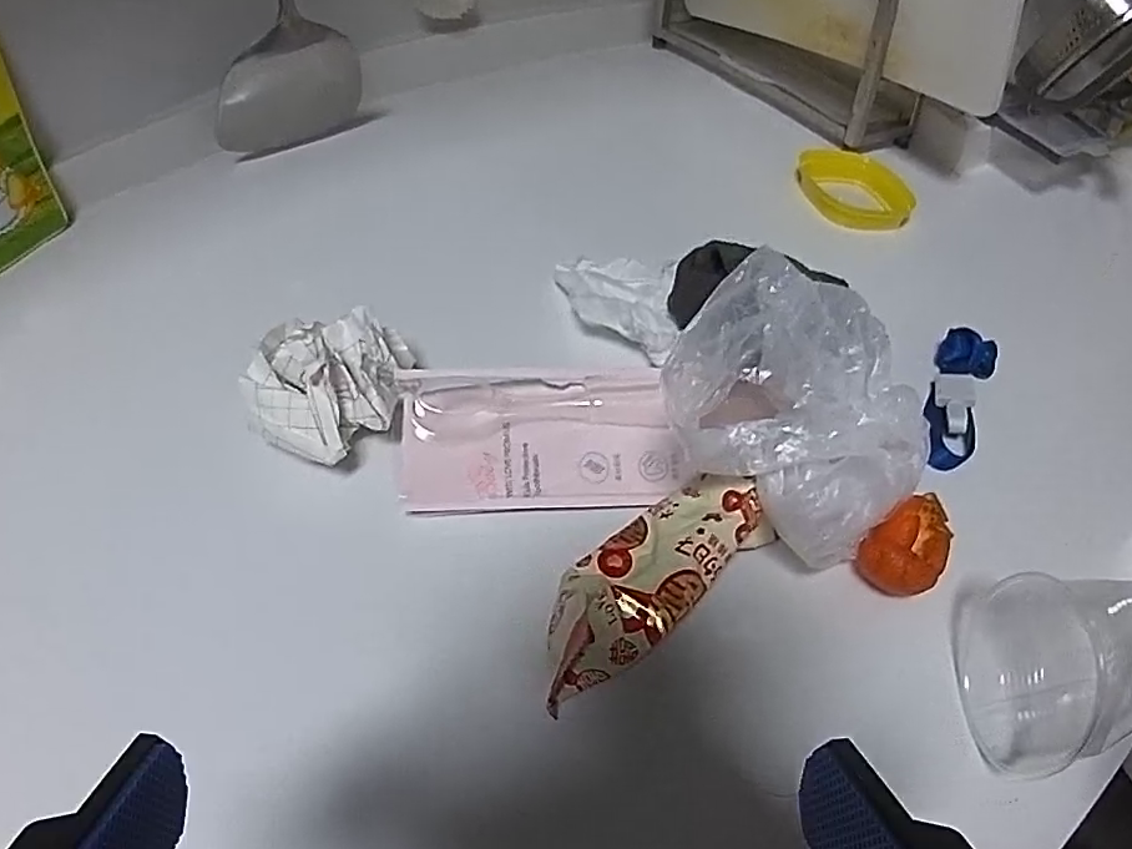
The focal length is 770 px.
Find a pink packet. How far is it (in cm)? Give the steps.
Pixel: (532, 459)
Opposite edges: (544, 373), (546, 510)
Apparent size = sqrt((546 - 544)^2 + (510 - 373)^2) = 137 px
Physical size ≈ 5.4 cm
Depth = focal length * physical size / apparent size = 770 * 5.4 / 137 = 30.4 cm
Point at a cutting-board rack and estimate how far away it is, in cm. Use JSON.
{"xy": [877, 30], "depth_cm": 36.7}
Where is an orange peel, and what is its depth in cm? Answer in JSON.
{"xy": [904, 545], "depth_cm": 25.0}
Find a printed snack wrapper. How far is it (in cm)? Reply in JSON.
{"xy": [637, 599], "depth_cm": 23.7}
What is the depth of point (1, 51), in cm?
31.7
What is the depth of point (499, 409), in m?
0.293
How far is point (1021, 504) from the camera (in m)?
0.290
